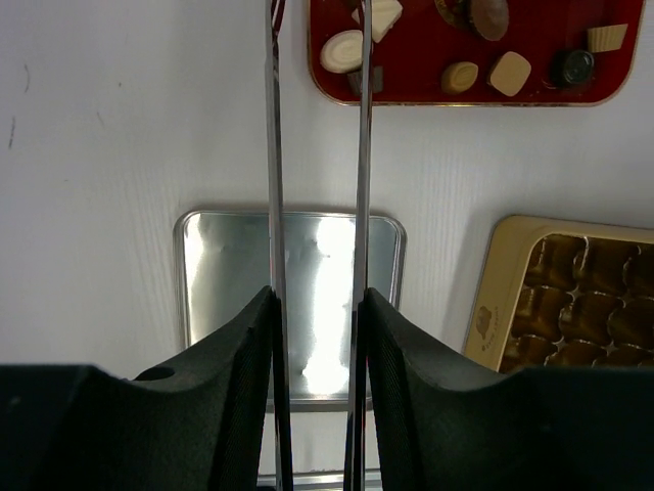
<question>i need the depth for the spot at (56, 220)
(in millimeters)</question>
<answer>311 millimetres</answer>
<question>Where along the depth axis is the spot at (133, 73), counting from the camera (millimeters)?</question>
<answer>286 millimetres</answer>
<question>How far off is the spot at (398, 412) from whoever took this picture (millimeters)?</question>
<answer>74 millimetres</answer>
